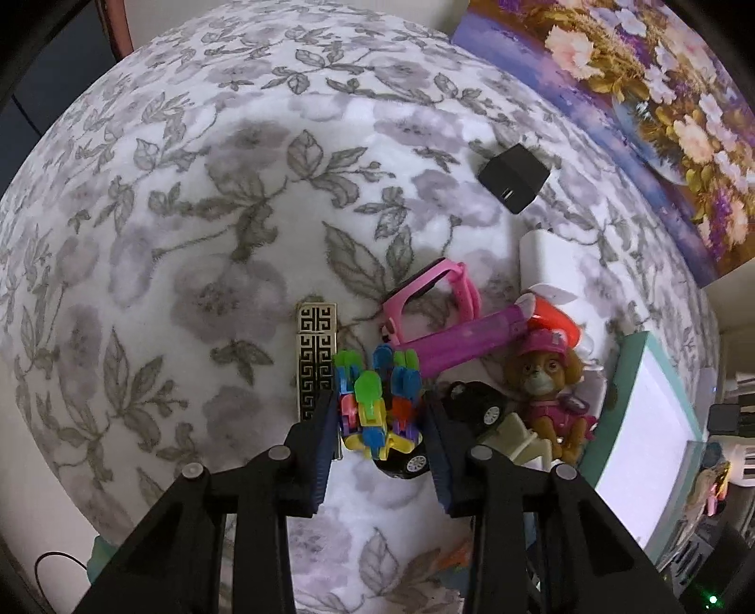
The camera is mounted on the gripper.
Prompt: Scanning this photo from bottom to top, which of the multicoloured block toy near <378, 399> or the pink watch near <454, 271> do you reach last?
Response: the pink watch

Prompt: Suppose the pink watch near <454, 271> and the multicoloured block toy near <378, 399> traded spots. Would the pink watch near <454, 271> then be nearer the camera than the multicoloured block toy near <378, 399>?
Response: yes

